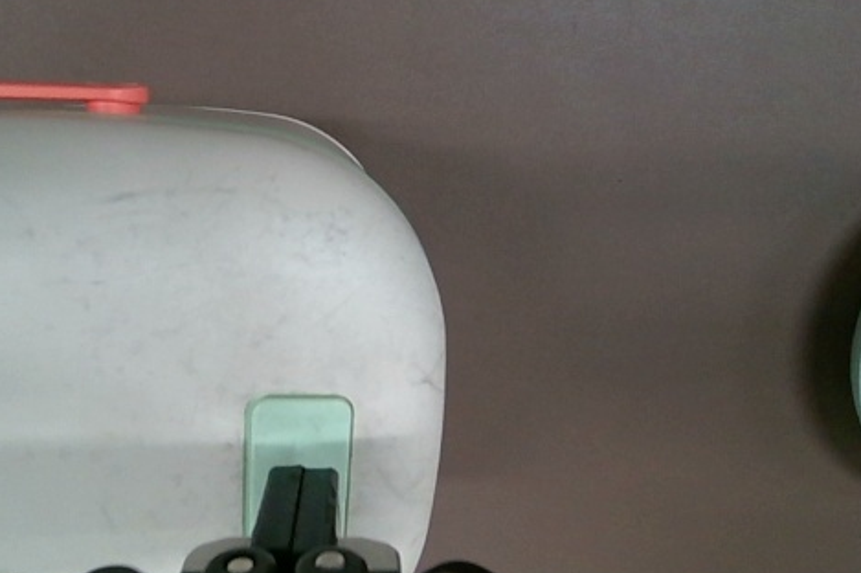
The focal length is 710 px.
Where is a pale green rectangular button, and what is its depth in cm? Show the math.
Position in the image: (301, 432)
Edge pixels: (243, 464), (349, 464)
Span in pixels = 349 - 243 = 106 px
Physical span: about 2.5 cm
Distance = focal length * physical span / span in pixels = 710 * 2.5 / 106 = 16.7 cm
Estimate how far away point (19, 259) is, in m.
0.15
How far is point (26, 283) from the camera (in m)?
0.15
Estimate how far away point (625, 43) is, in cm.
33.2
